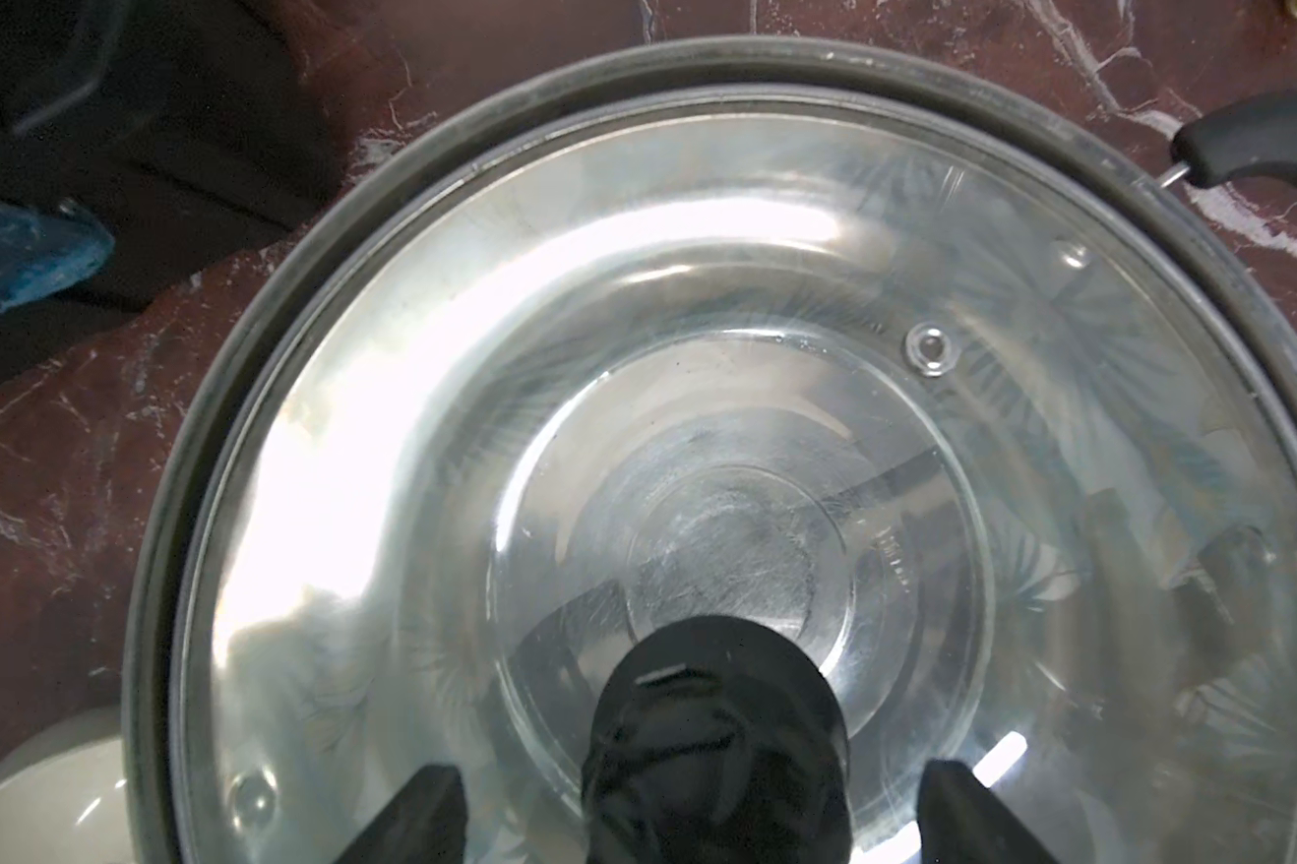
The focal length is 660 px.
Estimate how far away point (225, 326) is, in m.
0.27
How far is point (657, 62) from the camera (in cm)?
13.9
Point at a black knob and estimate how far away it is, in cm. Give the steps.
Pixel: (710, 808)
Edge pixels: (582, 798), (847, 783)
Apparent size = √((847 - 582)² + (798 - 783)²) = 265 px
True size ≈ 3.8 cm
Distance = focal length × true size / apparent size = 660 × 3.8 / 265 = 9.5 cm
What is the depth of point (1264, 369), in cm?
13.0
